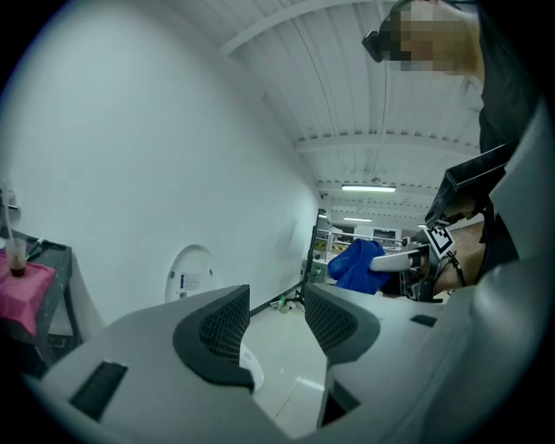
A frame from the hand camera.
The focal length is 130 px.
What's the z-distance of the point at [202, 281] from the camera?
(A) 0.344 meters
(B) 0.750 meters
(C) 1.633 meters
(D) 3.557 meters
B
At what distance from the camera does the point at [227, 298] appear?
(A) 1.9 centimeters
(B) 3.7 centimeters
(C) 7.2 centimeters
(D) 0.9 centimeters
C
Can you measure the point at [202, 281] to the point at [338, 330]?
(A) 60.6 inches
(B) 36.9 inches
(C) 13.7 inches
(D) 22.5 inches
B
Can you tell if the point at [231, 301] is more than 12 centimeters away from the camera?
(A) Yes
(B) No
B
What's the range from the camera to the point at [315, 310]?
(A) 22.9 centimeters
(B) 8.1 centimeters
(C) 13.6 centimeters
B
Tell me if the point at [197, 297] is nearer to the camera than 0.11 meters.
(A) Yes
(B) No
A
